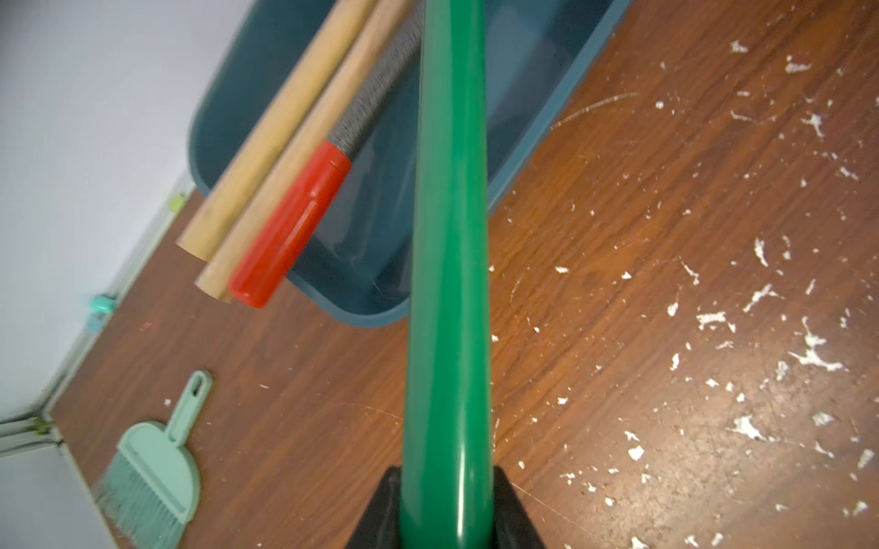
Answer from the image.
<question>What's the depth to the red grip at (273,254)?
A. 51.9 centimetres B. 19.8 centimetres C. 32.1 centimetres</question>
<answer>B</answer>
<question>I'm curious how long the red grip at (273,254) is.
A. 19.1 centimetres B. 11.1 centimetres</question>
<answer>B</answer>
